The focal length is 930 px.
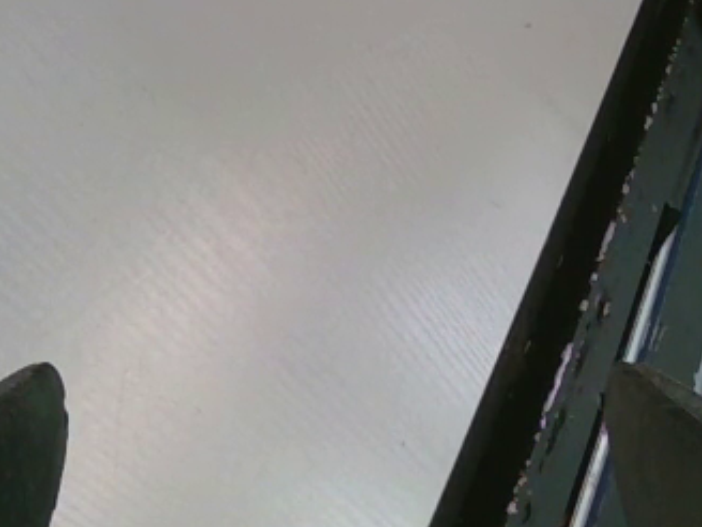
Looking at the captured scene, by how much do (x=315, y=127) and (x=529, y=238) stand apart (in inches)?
5.45

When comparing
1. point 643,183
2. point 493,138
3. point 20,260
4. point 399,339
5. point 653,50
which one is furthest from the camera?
point 653,50

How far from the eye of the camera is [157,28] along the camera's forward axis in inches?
11.20

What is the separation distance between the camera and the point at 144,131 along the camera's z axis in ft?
0.913

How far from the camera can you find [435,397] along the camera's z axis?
1.201 feet

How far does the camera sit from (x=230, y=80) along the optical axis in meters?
0.305

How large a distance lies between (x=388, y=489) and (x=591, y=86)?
0.252 meters

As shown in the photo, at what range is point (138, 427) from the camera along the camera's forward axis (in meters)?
0.266

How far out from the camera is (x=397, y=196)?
0.360 meters

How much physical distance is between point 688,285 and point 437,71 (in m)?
0.237

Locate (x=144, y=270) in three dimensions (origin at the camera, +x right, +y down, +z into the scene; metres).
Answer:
(-0.061, 0.002, 0.273)

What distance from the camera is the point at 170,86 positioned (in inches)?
11.26

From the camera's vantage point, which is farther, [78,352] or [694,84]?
[694,84]

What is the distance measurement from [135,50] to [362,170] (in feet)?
0.335

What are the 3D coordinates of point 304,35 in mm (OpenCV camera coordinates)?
(-16, -81, 331)

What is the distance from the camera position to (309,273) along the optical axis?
0.323m

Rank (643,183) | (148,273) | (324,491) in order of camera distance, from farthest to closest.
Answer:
(643,183)
(324,491)
(148,273)

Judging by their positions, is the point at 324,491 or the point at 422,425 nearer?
the point at 324,491

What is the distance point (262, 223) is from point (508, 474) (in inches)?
6.61

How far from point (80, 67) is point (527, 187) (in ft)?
0.758

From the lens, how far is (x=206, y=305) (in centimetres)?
28.9

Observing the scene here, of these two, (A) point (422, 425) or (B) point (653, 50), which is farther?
(B) point (653, 50)

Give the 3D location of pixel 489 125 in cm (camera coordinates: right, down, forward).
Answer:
(6.1, -6.1, 41.1)
